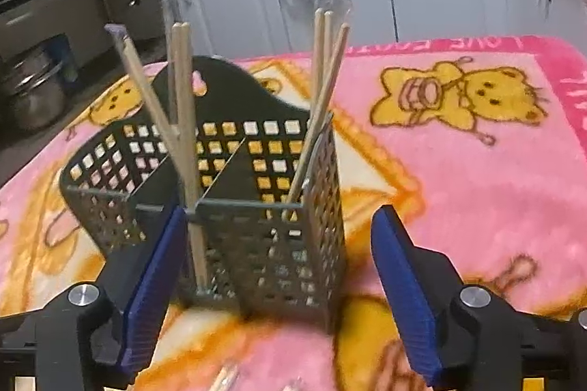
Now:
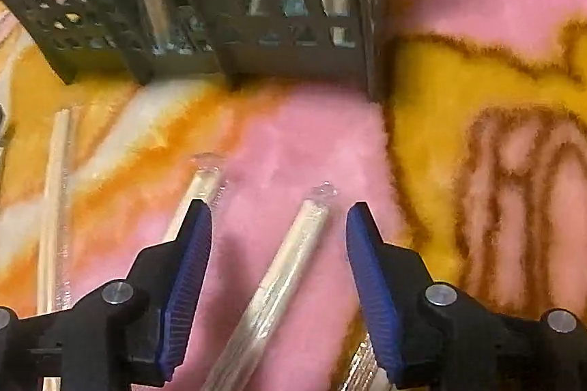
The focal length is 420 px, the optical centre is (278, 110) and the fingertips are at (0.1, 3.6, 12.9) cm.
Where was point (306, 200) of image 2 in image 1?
[285, 386]
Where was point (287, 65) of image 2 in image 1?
[278, 311]
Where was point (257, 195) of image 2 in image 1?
[257, 381]
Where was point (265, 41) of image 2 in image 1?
[267, 299]
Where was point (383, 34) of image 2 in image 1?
[338, 293]
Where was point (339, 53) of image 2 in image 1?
[309, 308]
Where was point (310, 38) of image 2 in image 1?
[292, 299]
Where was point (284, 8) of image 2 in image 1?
[280, 284]
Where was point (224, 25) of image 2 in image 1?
[244, 288]
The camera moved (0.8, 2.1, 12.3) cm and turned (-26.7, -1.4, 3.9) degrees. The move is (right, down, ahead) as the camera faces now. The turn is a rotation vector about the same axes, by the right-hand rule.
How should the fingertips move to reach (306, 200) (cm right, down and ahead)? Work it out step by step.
Same point in image 1: (285, 386)
Lens distortion: too large to triangulate
Estimated depth: about 13.5 cm
Right of the camera = (x - centre x) * depth / focal length = (306 - 278) * 13.5 / 420 = 0.9 cm
Down from the camera = (y - centre y) * depth / focal length = (200 - 110) * 13.5 / 420 = 2.9 cm
From the fingertips = (right, down, depth) - fingertips = (0.9, 2.9, 13.5) - (0.1, 3.6, 12.9) = (0.8, -0.7, 0.6) cm
Is that point where the fingertips would close? maybe
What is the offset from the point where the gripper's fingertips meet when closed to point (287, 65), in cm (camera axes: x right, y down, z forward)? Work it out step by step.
Same point in image 1: (278, 311)
Lens distortion: too large to triangulate
Estimated depth: about 16.3 cm
Right of the camera = (x - centre x) * depth / focal length = (287 - 278) * 16.3 / 420 = 0.3 cm
Down from the camera = (y - centre y) * depth / focal length = (65 - 110) * 16.3 / 420 = -1.7 cm
From the fingertips = (right, down, depth) - fingertips = (0.3, -1.7, 16.3) - (0.1, 3.6, 12.9) = (0.2, -5.3, 3.4) cm
Is that point where the fingertips would close? no
